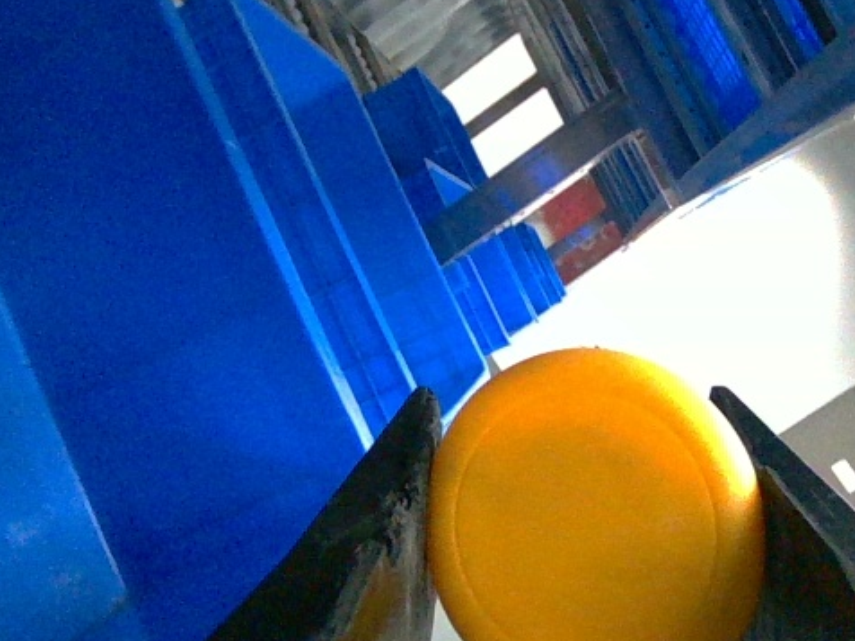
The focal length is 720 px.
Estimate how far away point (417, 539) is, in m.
0.082
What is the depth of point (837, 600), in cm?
6.7
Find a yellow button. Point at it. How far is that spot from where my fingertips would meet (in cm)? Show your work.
Where the fingertips would meet: pixel (561, 409), depth ≈ 10.2 cm
Yellow button: pixel (597, 487), depth ≈ 7.8 cm
Forward = object depth − fingertip depth = 7.8 − 10.2 = -2.4 cm
Right of the fingertips ≈ 0.2 cm
Down from the fingertips ≈ 0.4 cm
Distance = √(forward² + right² + down²) = √((-2.4)² + 0.2² + 0.4²) = 2.4 cm
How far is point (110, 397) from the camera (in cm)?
38.3
